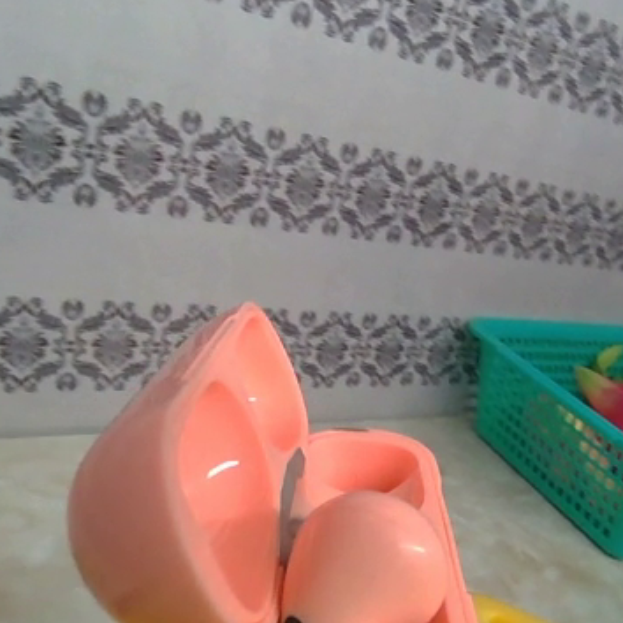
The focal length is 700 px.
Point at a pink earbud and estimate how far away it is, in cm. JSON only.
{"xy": [366, 571], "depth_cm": 6.0}
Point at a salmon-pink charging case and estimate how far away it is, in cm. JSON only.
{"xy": [175, 507], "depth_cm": 5.4}
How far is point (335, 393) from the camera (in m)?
0.612
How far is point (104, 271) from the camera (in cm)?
46.1
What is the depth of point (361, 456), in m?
0.104
